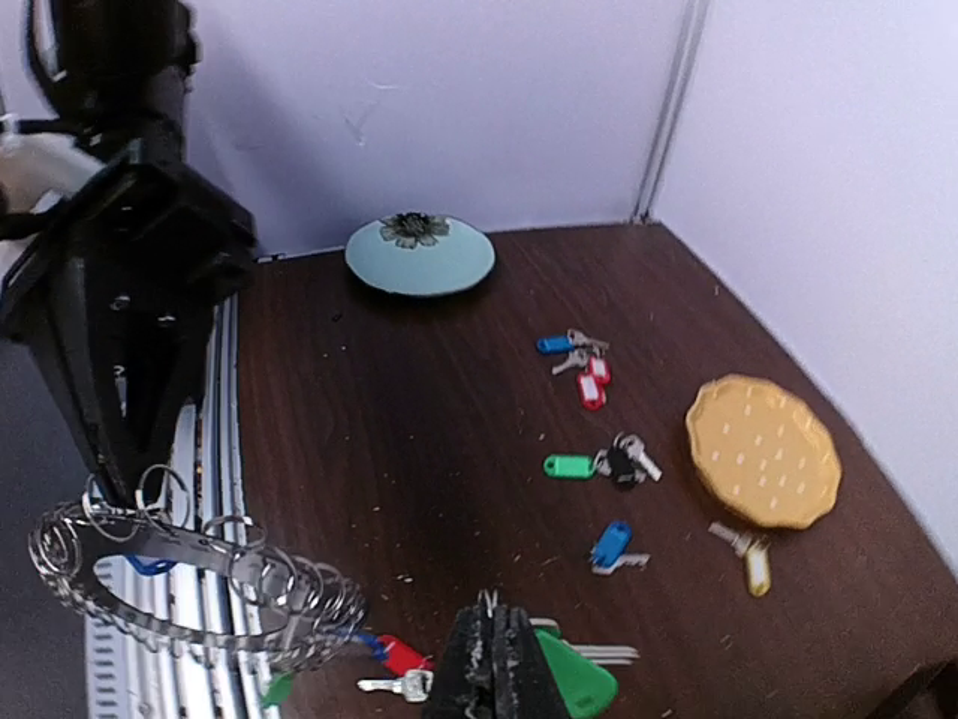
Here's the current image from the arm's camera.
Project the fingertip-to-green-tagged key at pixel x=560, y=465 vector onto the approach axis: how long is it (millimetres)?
323 millimeters

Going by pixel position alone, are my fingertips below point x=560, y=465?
Yes

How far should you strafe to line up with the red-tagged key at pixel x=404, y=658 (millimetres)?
Left 61 millimeters

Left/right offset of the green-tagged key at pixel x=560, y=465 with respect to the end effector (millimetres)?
Right 68 millimeters

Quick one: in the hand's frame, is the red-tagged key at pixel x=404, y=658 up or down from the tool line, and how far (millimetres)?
Down 245 millimeters

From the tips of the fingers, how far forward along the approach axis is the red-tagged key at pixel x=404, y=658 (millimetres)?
147 millimeters

